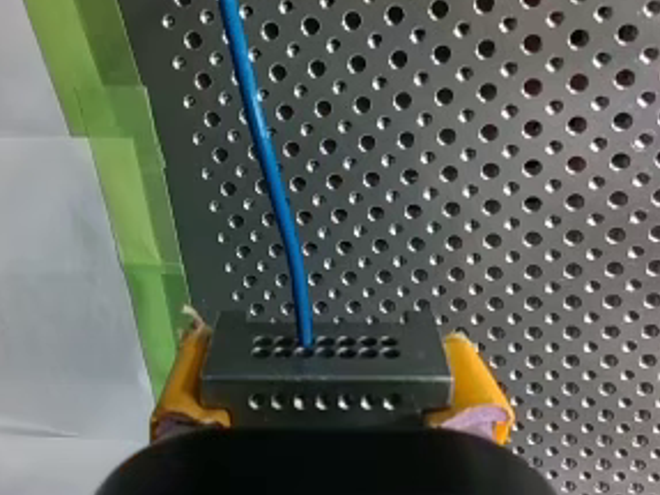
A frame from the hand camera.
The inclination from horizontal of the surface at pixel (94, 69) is 1°.
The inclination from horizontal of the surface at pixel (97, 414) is 5°.
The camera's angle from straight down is 31°.
